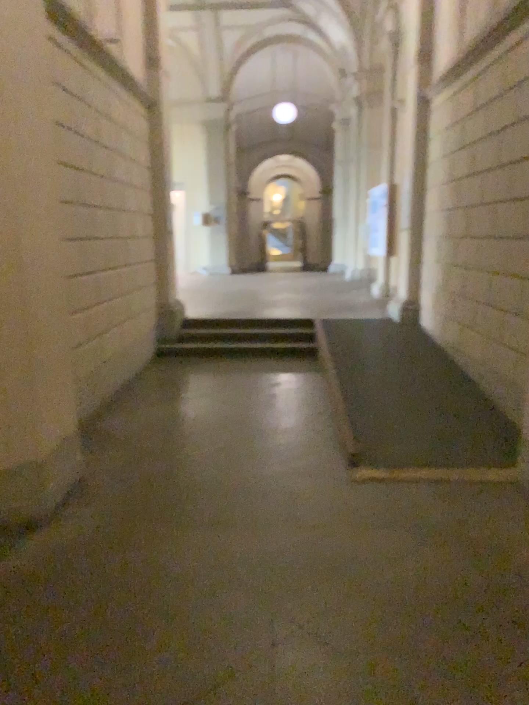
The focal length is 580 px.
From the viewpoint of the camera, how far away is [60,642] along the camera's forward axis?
216 cm

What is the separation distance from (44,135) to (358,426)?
9.56 feet

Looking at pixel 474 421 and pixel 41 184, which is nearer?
pixel 41 184

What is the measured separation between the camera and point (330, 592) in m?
2.46

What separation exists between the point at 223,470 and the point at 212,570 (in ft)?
3.71

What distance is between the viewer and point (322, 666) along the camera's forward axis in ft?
6.67

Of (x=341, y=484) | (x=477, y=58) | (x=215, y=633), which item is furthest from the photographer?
(x=477, y=58)

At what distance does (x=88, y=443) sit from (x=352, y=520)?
84.0 inches

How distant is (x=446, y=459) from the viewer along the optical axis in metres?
3.82

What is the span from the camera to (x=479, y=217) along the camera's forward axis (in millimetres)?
4742

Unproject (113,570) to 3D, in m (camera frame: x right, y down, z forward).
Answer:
(-0.69, 1.03, 2.63)

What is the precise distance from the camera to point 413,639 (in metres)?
2.17

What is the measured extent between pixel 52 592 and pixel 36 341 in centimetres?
128

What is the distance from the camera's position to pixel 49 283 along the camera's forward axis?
328 cm

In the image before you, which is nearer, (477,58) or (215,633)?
(215,633)

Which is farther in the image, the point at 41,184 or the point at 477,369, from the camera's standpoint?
the point at 477,369

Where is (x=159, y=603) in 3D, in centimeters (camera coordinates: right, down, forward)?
(-43, 107, 239)

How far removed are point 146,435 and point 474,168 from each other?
3.50m

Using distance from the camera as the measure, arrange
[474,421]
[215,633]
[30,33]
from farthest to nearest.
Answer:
1. [474,421]
2. [30,33]
3. [215,633]

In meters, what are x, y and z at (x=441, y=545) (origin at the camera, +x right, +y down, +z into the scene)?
(0.87, 0.98, 2.82)

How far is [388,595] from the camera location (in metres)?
2.44

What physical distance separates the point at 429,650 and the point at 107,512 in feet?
6.02

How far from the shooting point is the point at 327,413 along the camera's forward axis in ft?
15.9
